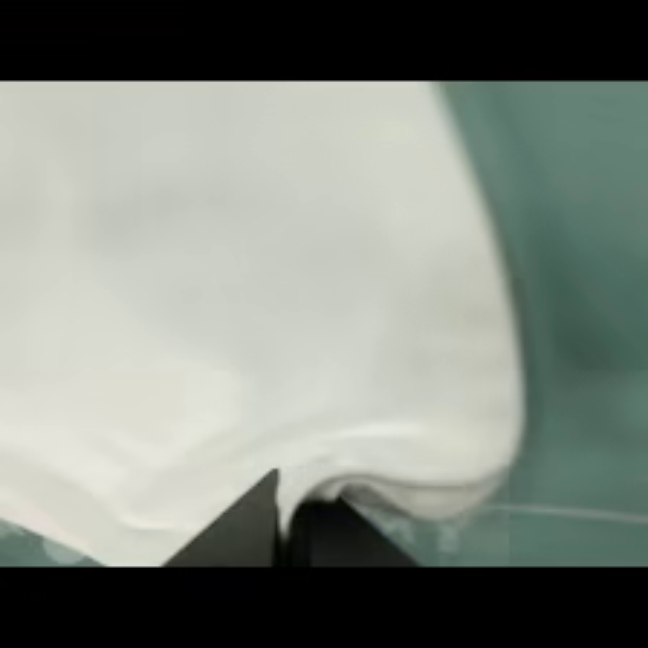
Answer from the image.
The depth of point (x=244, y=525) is 151 mm.
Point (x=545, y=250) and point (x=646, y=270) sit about 22 mm from each other.
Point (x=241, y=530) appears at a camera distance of 148 mm.
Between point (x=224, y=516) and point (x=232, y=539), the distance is 14 mm.
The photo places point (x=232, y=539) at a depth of 142 mm.
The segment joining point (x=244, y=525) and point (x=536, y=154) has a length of 105 mm.
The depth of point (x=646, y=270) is 146 mm.
